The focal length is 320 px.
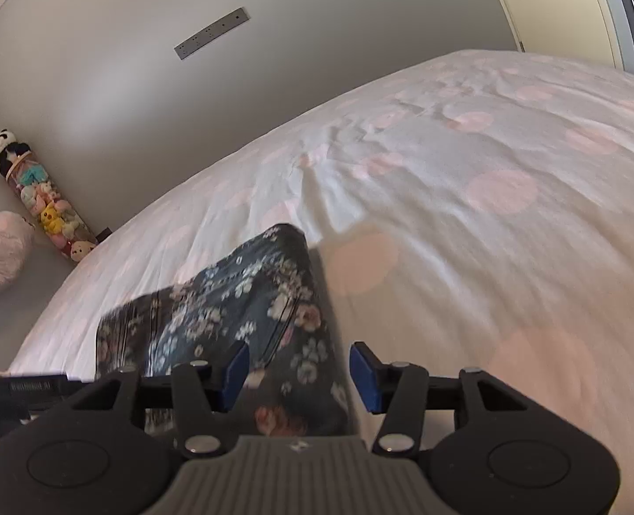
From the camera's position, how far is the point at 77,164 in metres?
1.605

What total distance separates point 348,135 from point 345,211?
172 mm

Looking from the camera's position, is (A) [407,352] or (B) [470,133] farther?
(B) [470,133]

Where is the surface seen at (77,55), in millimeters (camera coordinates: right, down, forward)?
(-1323, -1166, 1219)

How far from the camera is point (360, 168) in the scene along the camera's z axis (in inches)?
12.89

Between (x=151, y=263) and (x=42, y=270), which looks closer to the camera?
(x=151, y=263)

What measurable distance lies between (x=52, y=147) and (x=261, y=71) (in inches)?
55.82

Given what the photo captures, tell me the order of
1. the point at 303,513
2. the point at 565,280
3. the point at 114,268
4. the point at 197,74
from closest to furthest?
the point at 303,513 → the point at 565,280 → the point at 114,268 → the point at 197,74

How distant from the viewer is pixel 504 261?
0.169m

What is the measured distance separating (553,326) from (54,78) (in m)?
2.281

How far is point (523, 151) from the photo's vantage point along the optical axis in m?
0.218

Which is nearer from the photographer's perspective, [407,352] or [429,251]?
[407,352]

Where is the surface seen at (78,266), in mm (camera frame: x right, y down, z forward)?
(-870, 26, 978)

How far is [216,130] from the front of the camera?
1.612m

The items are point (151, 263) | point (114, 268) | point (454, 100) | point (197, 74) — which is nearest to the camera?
point (454, 100)

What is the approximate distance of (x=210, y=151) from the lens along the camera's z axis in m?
1.677

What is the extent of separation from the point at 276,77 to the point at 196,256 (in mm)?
1397

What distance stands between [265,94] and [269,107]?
0.241ft

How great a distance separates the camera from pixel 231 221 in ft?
1.348

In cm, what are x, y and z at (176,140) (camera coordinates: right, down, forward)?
(-76.5, -65.2, 162.1)

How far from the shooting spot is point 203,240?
41.6 centimetres

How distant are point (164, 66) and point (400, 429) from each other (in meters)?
1.849

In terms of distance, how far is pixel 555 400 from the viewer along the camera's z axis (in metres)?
0.104
